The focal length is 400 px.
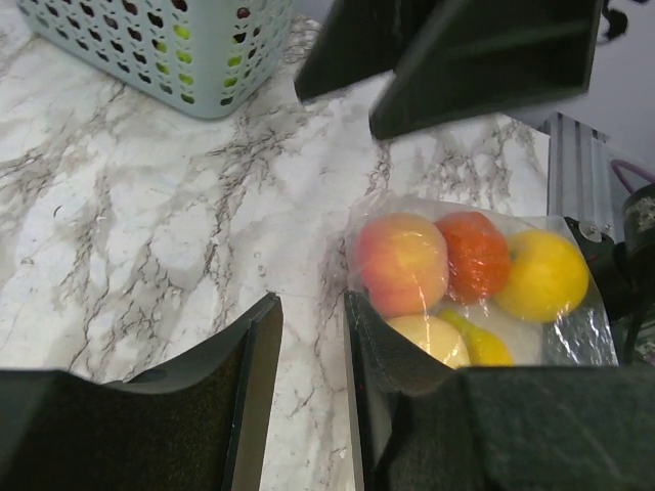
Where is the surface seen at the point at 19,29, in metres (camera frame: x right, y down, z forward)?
(-0.310, -0.221, 0.397)

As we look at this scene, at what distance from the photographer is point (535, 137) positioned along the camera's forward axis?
552mm

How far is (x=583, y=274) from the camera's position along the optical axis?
13.15 inches

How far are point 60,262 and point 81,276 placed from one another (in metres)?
0.019

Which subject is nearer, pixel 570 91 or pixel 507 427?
pixel 507 427

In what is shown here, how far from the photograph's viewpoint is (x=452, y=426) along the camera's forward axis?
3.5 cm

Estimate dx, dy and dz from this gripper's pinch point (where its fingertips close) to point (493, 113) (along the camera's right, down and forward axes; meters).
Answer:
(0.070, -0.072, 0.005)

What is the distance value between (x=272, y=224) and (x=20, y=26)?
0.330 meters

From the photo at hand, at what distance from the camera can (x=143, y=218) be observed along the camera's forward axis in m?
0.330

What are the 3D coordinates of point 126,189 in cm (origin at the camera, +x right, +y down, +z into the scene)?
(-17.4, -5.2, 33.8)

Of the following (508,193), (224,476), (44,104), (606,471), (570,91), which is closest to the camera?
(606,471)

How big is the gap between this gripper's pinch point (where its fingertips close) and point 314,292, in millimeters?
190

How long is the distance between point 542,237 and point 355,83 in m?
0.225

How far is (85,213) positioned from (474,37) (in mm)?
308

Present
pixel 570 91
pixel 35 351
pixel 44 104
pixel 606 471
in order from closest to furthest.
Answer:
1. pixel 606 471
2. pixel 570 91
3. pixel 35 351
4. pixel 44 104

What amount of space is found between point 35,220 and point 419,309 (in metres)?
0.296

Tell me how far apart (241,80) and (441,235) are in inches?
9.24

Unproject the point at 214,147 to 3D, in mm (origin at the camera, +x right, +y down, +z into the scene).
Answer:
(-113, -100, 387)

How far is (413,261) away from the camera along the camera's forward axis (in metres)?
0.284

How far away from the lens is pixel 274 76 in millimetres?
465

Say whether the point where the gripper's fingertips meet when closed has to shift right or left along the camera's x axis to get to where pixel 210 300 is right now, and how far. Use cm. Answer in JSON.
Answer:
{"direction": "left", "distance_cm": 8.6}

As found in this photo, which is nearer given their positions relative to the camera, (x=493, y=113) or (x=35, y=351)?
(x=493, y=113)

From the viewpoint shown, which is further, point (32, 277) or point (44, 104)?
point (44, 104)

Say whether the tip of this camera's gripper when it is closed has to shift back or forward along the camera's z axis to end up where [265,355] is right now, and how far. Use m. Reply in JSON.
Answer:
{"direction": "back", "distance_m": 0.041}

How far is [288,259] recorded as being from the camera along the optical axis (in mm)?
348

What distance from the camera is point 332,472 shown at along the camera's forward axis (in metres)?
0.272

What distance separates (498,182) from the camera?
48.0 centimetres
